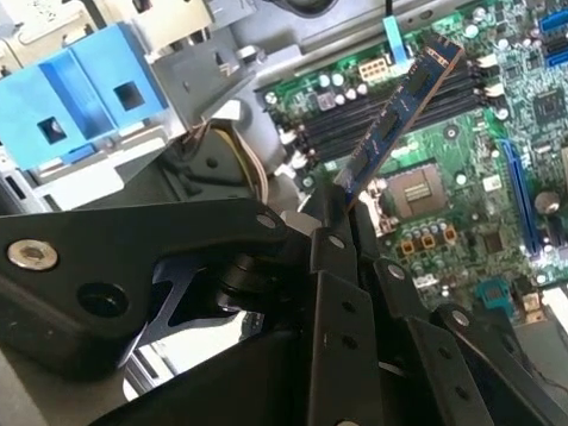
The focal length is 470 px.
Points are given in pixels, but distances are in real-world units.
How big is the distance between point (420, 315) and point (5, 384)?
8.0 cm

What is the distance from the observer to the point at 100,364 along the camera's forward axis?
0.225ft

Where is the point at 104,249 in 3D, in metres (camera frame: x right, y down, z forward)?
(-0.029, 0.006, 0.080)

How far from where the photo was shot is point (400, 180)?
0.372m

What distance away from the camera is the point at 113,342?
6.7cm

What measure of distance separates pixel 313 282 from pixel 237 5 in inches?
9.73

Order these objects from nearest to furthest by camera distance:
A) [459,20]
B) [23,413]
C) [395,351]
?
[23,413]
[395,351]
[459,20]

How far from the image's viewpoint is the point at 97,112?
0.225 m

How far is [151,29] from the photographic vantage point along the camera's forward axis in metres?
0.207

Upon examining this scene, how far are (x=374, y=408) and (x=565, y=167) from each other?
351 mm

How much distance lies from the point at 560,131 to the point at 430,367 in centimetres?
32.8

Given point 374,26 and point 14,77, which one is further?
point 374,26

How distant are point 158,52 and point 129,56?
2.1 cm

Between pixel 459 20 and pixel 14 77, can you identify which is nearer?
pixel 14 77

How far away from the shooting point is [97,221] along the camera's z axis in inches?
3.33

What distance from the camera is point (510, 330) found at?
1.087 feet

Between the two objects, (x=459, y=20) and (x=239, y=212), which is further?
(x=459, y=20)

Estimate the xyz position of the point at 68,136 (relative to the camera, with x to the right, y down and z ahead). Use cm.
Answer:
(-9.9, -3.5, 22.5)

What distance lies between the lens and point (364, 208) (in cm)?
15.1

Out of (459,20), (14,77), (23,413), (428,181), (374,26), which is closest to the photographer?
(23,413)

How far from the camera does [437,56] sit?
13.4 cm

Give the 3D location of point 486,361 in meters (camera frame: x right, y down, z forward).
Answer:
(0.044, 0.032, 0.098)
